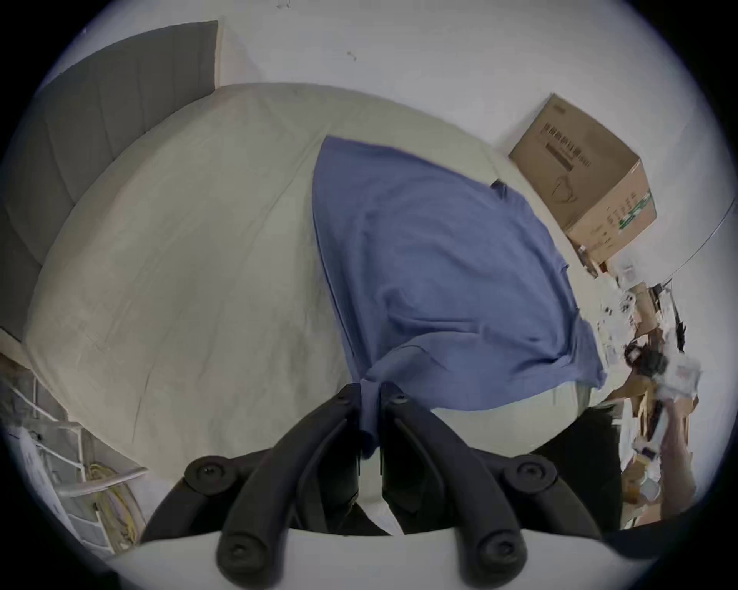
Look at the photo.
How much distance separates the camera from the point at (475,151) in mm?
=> approximately 630 millimetres
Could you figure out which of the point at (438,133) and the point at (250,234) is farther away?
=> the point at (438,133)
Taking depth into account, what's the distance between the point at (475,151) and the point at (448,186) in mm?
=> approximately 464 millimetres
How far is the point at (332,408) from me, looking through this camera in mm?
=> approximately 81 millimetres
